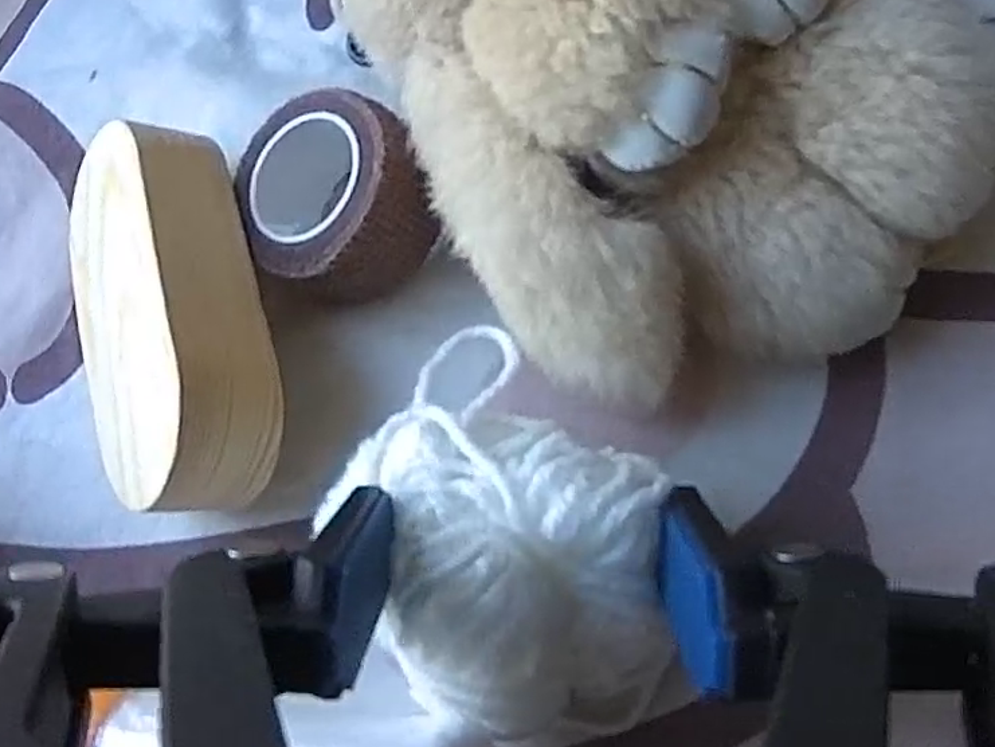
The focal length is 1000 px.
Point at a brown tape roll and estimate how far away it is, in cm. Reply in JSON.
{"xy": [328, 184], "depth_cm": 20.4}
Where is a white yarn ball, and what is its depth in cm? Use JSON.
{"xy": [523, 614], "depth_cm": 12.2}
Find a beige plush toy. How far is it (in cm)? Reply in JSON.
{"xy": [686, 93], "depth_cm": 16.1}
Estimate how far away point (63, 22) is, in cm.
28.5
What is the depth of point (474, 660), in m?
0.121
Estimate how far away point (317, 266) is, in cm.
20.0
